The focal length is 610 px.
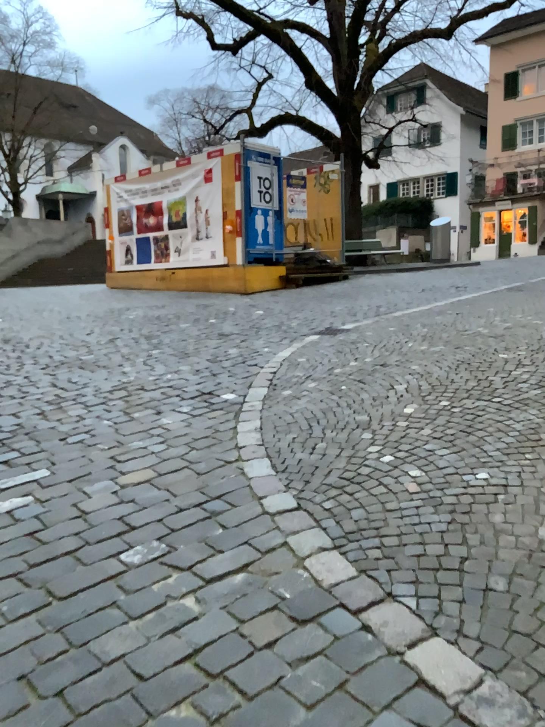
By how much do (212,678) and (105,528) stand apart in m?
1.04

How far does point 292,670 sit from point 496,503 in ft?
4.16

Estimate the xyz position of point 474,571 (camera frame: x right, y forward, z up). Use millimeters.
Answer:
(730, 2184, -775)

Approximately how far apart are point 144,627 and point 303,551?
0.71 metres

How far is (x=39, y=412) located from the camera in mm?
4285

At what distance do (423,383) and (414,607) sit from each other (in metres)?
2.60

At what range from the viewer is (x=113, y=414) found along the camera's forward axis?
4.17 metres

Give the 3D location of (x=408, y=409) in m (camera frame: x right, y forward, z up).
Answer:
(0.89, 3.94, -0.35)

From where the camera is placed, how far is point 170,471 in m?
3.23

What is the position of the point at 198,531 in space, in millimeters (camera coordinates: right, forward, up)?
(-312, 2602, -753)

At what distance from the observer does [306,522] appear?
8.67 feet

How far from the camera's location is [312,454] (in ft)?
11.1

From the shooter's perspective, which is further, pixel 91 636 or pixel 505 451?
pixel 505 451

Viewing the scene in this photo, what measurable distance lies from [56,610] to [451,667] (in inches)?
50.6

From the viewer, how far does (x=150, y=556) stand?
239cm

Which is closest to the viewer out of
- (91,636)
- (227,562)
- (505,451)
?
(91,636)

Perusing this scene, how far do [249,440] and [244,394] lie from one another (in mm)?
957

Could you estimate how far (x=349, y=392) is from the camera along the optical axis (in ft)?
14.7

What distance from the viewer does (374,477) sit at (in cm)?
300

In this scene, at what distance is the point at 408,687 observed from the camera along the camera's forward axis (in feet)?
5.62

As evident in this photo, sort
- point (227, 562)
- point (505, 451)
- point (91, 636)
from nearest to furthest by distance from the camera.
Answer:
1. point (91, 636)
2. point (227, 562)
3. point (505, 451)
